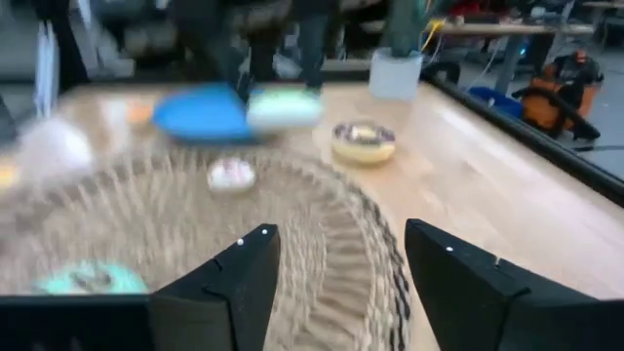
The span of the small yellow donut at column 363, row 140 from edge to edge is 0.077 m.
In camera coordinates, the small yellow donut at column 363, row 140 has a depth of 0.392 m.
